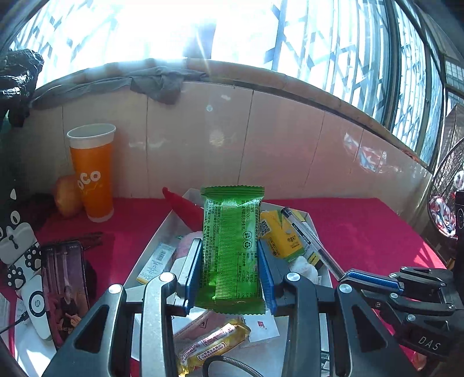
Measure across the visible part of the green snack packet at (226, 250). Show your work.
Actual span ≈ 3.6 cm
Opposite edges: (202, 250), (257, 250)
Apparent span = 257 - 202 = 55 px
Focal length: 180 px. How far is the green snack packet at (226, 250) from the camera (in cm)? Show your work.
Distance = focal length × actual span / apparent span = 180 × 3.6 / 55 = 11.8 cm
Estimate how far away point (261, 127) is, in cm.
34.8
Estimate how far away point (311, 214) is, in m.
0.41
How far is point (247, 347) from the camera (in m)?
0.14
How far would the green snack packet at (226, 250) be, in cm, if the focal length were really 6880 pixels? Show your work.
Distance = focal length × actual span / apparent span = 6880 × 3.6 / 55 = 450.3 cm
